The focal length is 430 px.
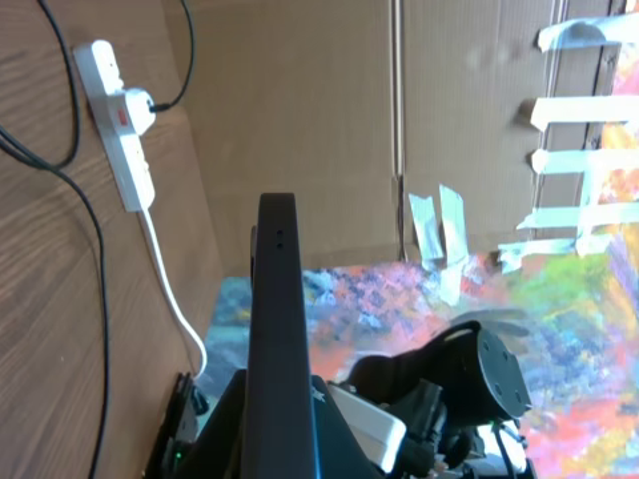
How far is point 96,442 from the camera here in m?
0.424

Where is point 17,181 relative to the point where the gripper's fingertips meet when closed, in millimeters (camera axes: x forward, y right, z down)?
(254, -250, -84)

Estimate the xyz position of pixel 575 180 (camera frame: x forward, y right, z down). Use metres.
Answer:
(1.023, 0.579, -0.134)

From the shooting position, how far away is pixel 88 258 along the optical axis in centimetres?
44.7

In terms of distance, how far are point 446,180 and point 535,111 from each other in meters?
0.224

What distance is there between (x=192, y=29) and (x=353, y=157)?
1.373ft

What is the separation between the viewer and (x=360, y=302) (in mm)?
1141

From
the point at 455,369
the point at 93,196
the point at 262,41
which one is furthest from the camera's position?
the point at 262,41

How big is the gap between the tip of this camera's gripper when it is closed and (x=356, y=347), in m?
1.153

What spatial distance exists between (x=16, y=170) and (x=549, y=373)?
1392 millimetres

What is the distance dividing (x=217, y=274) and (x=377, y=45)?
593mm

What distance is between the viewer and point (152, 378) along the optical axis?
577mm

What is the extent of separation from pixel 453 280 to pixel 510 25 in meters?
0.583

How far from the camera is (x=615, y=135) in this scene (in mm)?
980

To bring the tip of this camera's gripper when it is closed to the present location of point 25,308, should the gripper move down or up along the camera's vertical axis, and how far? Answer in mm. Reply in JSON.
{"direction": "down", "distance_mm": 24}

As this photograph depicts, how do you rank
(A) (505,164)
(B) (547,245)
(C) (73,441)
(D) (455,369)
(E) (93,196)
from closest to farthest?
(D) (455,369)
(C) (73,441)
(E) (93,196)
(A) (505,164)
(B) (547,245)

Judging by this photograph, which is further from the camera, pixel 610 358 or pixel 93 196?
pixel 610 358

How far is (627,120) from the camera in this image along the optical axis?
0.968 m

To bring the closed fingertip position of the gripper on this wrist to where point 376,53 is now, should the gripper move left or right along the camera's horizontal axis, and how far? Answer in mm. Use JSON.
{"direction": "right", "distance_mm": 119}

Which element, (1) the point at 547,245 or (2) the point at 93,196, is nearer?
(2) the point at 93,196

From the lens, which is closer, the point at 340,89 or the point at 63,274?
the point at 63,274

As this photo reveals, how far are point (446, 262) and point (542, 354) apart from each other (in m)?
0.440

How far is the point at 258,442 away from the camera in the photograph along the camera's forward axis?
2.44 inches

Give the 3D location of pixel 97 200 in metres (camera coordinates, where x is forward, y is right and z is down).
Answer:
(0.480, -0.256, -0.045)

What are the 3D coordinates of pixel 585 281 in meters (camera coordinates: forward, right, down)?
(1.153, 0.675, 0.107)

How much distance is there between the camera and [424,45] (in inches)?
34.28

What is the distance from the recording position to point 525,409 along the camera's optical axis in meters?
0.284
